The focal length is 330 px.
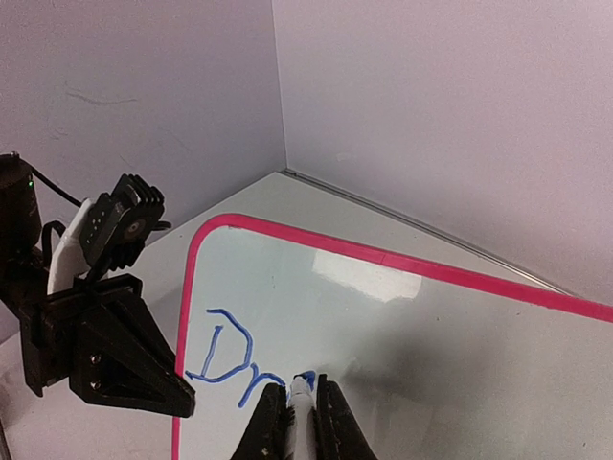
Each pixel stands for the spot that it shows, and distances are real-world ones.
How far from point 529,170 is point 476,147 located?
3.55 inches

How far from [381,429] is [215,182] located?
59.6 centimetres

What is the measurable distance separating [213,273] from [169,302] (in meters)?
0.349

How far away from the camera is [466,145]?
1.501ft

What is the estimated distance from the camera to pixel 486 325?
0.352 ft

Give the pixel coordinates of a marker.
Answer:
[300,393]

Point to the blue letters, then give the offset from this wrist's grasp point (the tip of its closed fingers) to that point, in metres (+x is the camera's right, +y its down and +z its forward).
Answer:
(211, 352), offset (-0.047, 0.011, 0.062)

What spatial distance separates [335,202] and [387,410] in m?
0.536

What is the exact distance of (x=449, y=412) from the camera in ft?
0.363

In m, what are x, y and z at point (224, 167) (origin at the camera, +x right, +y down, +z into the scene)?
(-0.152, -0.127, 0.654)

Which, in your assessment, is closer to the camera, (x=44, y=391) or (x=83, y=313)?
(x=83, y=313)

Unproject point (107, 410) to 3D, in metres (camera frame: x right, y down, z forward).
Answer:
(-0.234, 0.221, 0.315)

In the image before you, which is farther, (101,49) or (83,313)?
(101,49)

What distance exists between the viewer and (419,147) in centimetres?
52.0

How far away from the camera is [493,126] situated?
411mm

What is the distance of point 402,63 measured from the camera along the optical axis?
46.0 cm

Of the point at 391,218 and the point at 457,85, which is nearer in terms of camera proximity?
the point at 457,85

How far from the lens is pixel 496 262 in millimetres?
490

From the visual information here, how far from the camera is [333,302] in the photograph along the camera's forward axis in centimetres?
13.1
